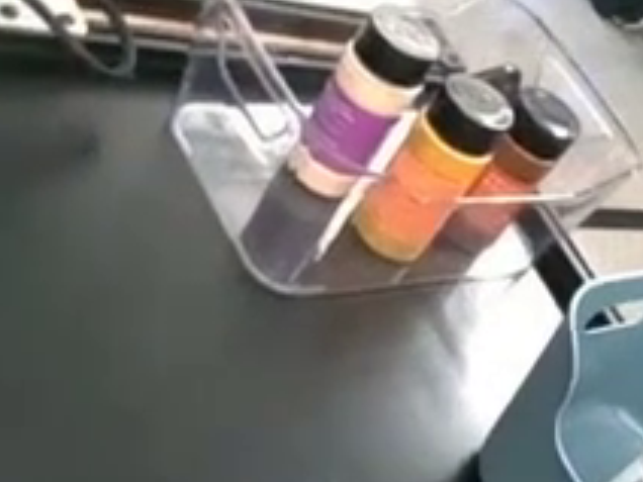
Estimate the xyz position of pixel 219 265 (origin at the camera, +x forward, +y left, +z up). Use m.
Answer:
(0.548, 0.052, -0.014)

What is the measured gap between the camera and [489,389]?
570 millimetres

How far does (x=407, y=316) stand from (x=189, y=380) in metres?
0.151

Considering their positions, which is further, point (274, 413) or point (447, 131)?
point (447, 131)

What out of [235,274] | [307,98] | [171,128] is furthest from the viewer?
[307,98]

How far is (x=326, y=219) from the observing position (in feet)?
1.970

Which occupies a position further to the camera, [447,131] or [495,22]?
[495,22]

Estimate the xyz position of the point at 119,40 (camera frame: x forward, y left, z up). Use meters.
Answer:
(0.604, 0.110, 0.112)

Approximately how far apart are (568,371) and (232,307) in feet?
0.603

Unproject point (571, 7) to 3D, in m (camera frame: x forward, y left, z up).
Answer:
(3.339, -0.851, 0.791)

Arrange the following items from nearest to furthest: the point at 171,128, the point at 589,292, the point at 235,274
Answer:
the point at 589,292, the point at 235,274, the point at 171,128

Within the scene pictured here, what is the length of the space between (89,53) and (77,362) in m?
0.210

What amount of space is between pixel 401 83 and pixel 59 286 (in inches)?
8.28

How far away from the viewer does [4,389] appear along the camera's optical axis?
44.3cm

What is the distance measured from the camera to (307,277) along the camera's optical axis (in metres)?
0.563

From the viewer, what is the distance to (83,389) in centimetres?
45.9

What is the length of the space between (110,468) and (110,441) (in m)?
0.014

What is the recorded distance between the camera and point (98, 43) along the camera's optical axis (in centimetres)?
60.2

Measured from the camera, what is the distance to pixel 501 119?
546 mm

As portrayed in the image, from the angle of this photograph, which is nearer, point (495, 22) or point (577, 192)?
point (577, 192)

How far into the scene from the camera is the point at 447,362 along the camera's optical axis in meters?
0.572

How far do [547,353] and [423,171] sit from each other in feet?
0.477

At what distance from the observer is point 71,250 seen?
51.1 centimetres
